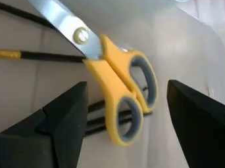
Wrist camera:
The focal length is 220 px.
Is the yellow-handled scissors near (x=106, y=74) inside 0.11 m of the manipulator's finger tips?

Yes

